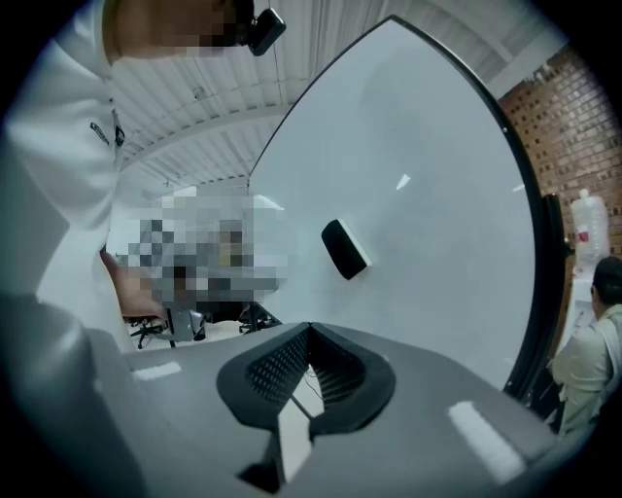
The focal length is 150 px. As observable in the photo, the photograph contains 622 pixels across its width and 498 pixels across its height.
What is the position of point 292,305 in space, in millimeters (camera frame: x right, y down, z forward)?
(-70, 190, 470)

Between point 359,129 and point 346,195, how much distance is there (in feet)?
0.503

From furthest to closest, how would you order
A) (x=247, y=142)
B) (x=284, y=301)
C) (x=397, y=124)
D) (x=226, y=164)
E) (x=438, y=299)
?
(x=226, y=164) → (x=247, y=142) → (x=284, y=301) → (x=397, y=124) → (x=438, y=299)

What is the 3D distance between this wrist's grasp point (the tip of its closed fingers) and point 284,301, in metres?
0.443

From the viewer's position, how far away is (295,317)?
0.451 metres

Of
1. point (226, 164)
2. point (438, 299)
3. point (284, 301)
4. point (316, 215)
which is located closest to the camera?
point (438, 299)

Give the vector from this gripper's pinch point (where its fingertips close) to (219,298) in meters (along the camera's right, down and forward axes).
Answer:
(-0.111, 0.009, 0.055)

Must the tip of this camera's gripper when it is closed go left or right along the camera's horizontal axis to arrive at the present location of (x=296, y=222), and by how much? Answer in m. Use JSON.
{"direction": "left", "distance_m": 0.043}

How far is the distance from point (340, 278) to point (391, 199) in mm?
182

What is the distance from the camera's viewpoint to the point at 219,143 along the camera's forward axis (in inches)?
73.18

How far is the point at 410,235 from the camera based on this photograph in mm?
199

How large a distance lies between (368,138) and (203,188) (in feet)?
13.313

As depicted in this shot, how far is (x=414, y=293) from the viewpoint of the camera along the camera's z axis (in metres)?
0.192

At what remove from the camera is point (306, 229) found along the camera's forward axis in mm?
403

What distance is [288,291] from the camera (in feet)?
1.608

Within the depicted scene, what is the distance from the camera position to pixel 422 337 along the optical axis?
0.574 feet

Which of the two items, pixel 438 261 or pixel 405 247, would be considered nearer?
pixel 438 261

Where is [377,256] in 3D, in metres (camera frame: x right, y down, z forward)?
(0.112, 0.013, 0.242)

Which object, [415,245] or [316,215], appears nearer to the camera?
[415,245]

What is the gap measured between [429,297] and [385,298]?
0.071 m

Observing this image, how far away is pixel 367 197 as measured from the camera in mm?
255

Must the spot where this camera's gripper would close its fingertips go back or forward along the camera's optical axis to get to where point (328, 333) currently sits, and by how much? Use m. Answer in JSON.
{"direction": "back", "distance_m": 0.020}

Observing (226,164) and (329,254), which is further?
(226,164)

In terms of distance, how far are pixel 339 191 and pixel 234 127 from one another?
7.380 feet

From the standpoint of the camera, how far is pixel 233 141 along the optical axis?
6.271ft

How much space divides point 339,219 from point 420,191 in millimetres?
163

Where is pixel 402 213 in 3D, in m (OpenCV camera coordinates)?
(0.141, -0.056, 0.207)
